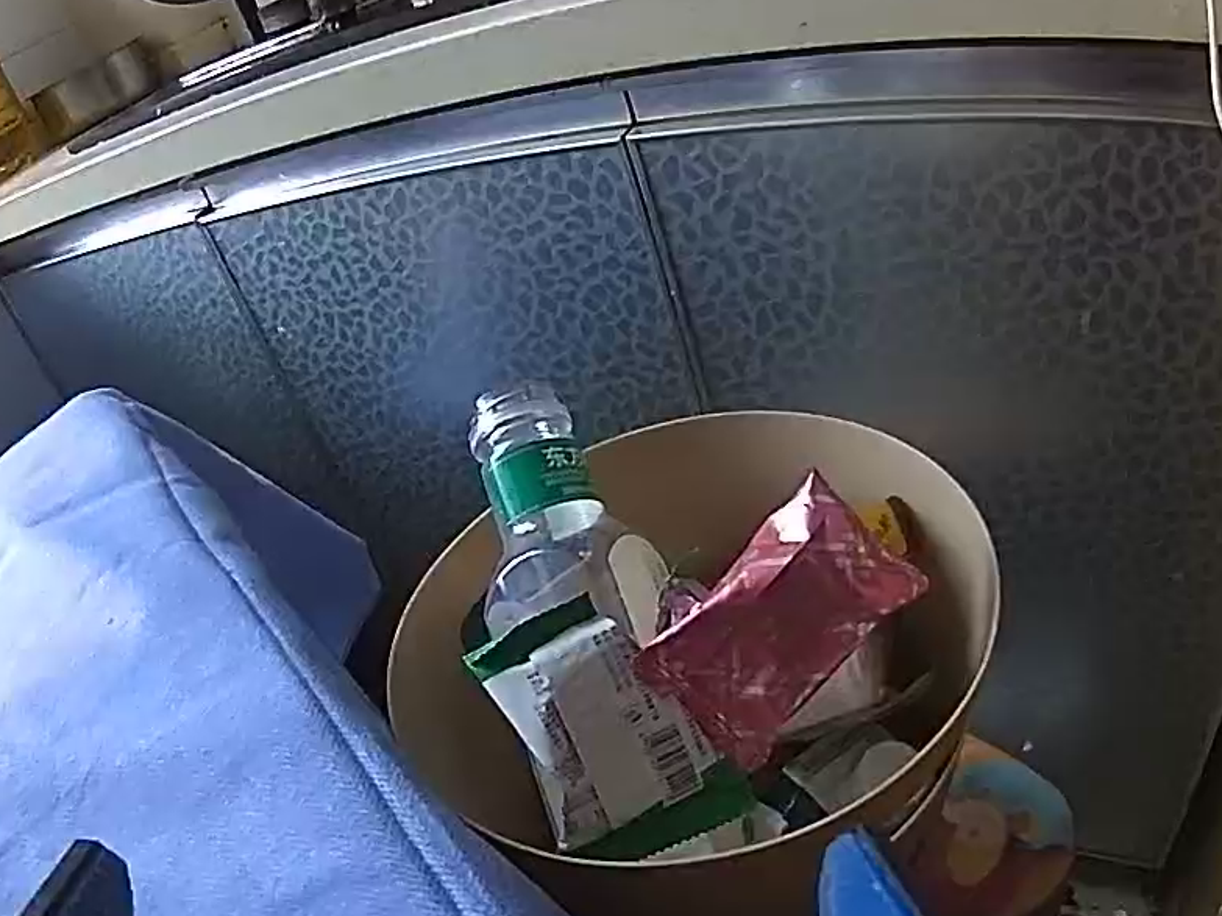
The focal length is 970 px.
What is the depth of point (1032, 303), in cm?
41.4
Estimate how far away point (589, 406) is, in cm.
63.6
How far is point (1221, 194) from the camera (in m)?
0.31
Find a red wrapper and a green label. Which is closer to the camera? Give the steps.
Red wrapper: pixel (815, 581), depth ≈ 26.9 cm
Green label: pixel (537, 476), depth ≈ 35.2 cm
Comparison: 26.9 < 35.2
Closer to the camera: red wrapper
